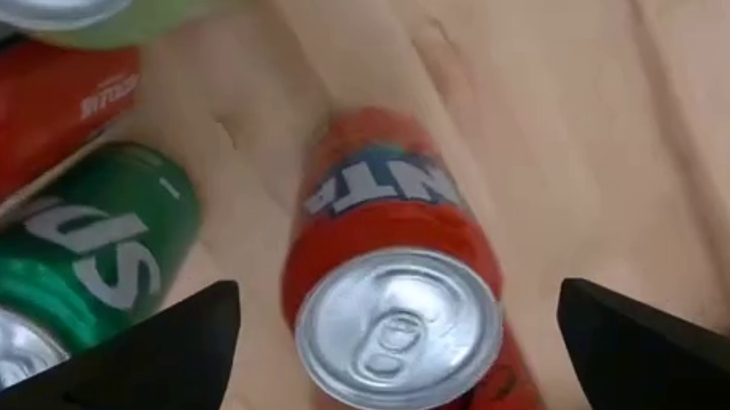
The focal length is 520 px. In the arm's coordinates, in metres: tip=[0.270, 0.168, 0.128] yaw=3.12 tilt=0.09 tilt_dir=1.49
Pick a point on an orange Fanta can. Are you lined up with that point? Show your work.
Orange Fanta can: pixel (397, 302)
Spot straight below the gripper: (402, 268)
Offset right in the image: about -0.001 m
Offset up in the image: about -0.009 m
Image right, in the arm's axes = (cos(yaw), sin(yaw)) = (cos(3.12), sin(3.12)) = (-1.000, 0.022)
Image up, in the arm's axes = (-sin(yaw), cos(yaw)) = (-0.022, -1.000)
Move = offset right * image right + offset up * image up = -0.001 * (-1.000, 0.022) + (-0.009) * (-0.022, -1.000) = (0.001, 0.009) m
Target = tip + move = (0.270, 0.168) + (0.001, 0.009) = (0.271, 0.177) m
Length of the move = sqrt(0.001^2 + 0.009^2) = 0.009 m
Lined up (within 0.02 m)? 0.009 < 0.02, so yes
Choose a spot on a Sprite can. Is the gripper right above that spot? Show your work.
Sprite can: pixel (26, 278)
Spot straight below the gripper: (402, 268)
Offset right in the image: about -0.098 m
Offset up in the image: about -0.010 m
Image right, in the arm's axes = (cos(yaw), sin(yaw)) = (cos(3.12), sin(3.12)) = (-1.000, 0.022)
Image up, in the arm's axes = (-sin(yaw), cos(yaw)) = (-0.022, -1.000)
Move = offset right * image right + offset up * image up = -0.098 * (-1.000, 0.022) + (-0.010) * (-0.022, -1.000) = (0.098, 0.008) m
Target = tip + move = (0.270, 0.168) + (0.098, 0.008) = (0.368, 0.176) m
Length of the move = sqrt(0.098^2 + 0.008^2) = 0.098 m
Lined up (within 0.02 m)? 0.098 >= 0.02, so no
